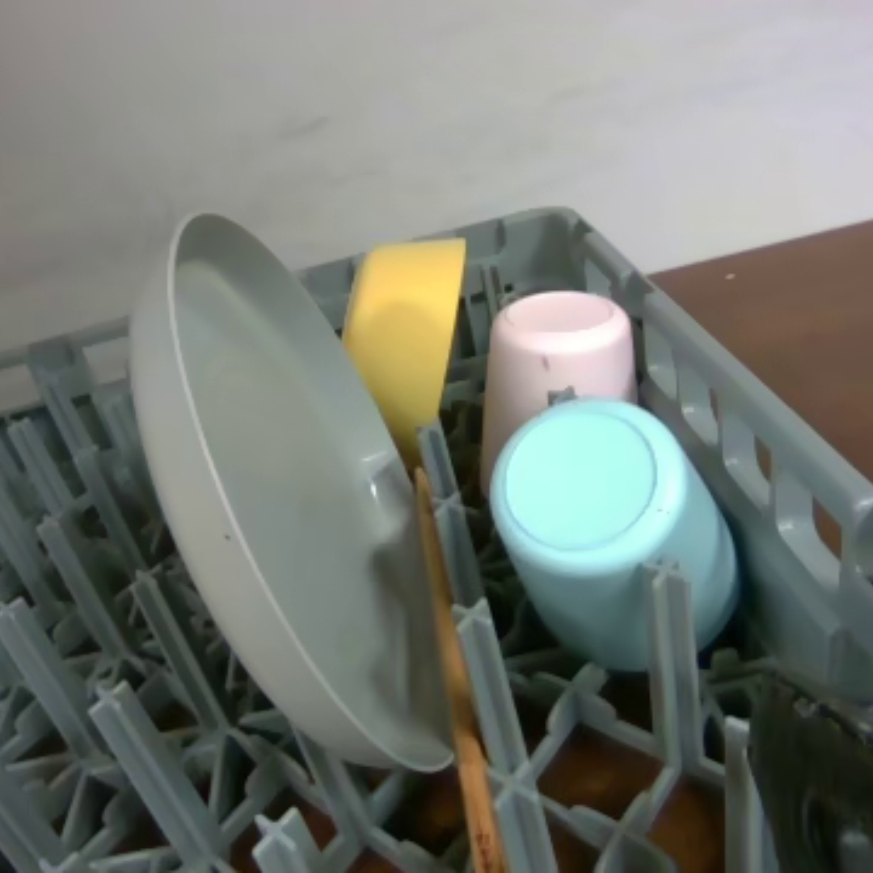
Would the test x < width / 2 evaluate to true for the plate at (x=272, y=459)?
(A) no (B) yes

B

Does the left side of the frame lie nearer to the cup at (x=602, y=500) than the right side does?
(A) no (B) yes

A

